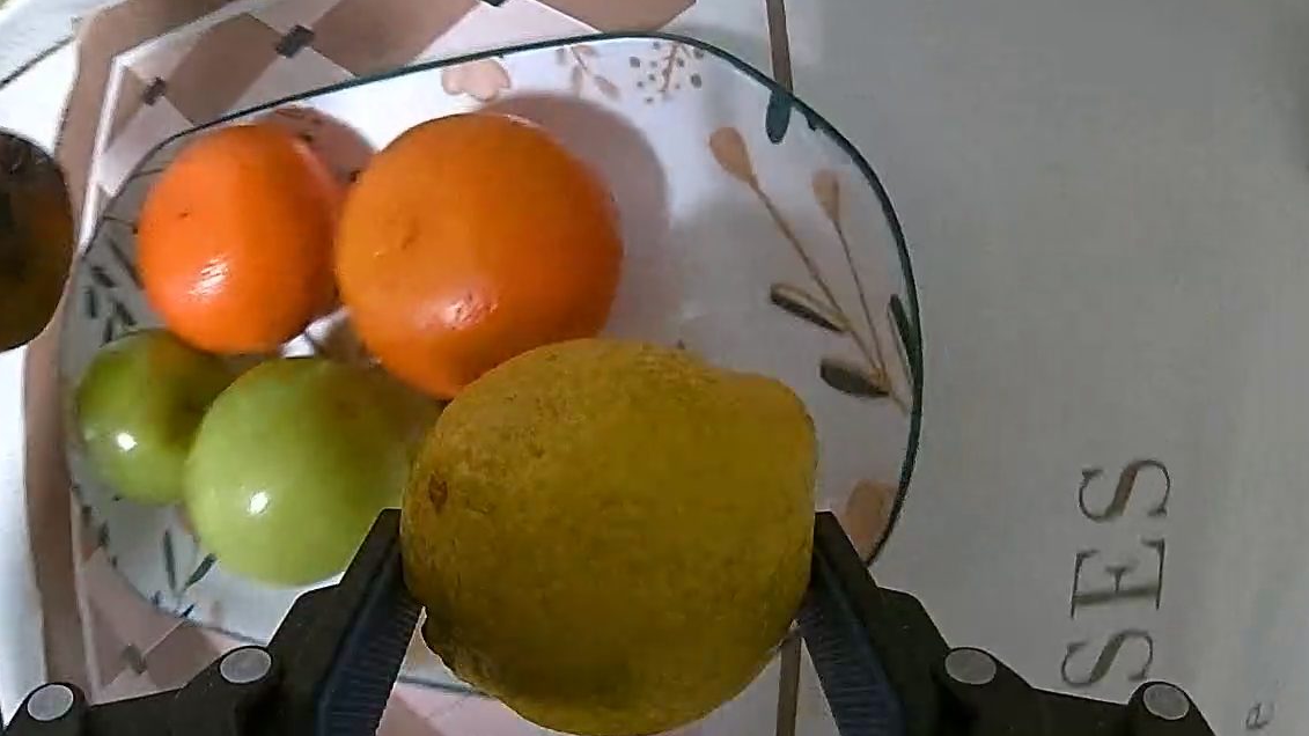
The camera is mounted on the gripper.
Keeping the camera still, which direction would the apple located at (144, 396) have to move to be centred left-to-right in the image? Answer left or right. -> Right
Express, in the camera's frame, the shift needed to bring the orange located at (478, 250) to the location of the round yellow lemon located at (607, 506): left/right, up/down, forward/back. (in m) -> 0.02 m right / 0.04 m down / 0.05 m back
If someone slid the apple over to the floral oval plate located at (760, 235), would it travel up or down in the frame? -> Up
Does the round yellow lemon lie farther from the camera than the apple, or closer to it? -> Closer
